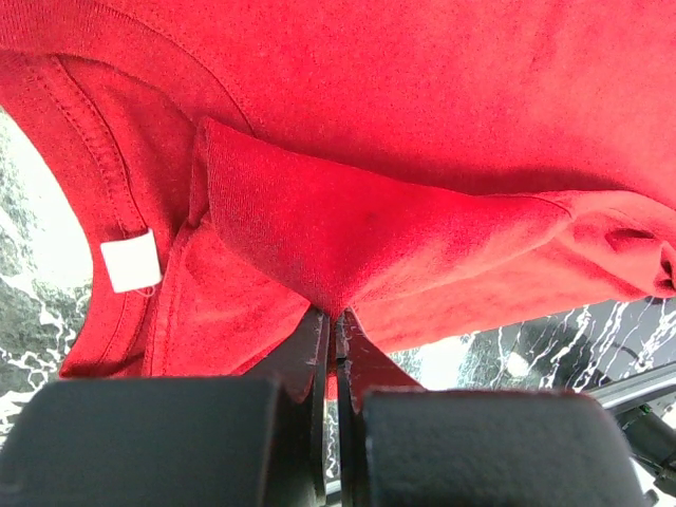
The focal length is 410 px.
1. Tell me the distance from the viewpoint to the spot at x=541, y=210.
About 0.235 meters.
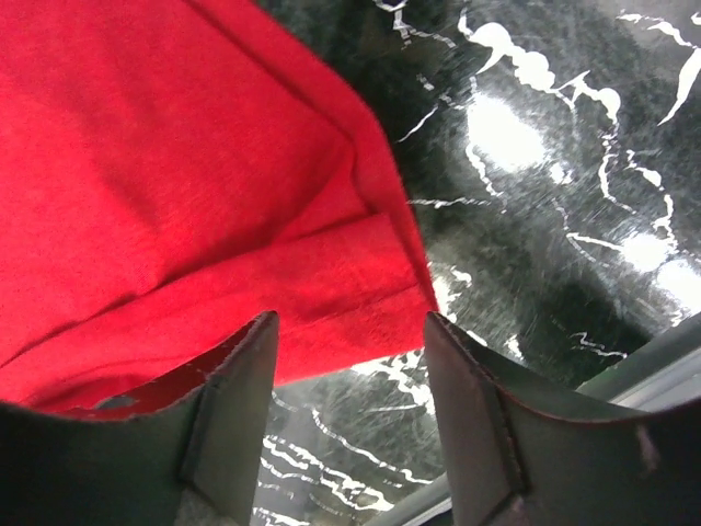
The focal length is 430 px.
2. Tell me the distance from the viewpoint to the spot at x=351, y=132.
About 0.143 meters.
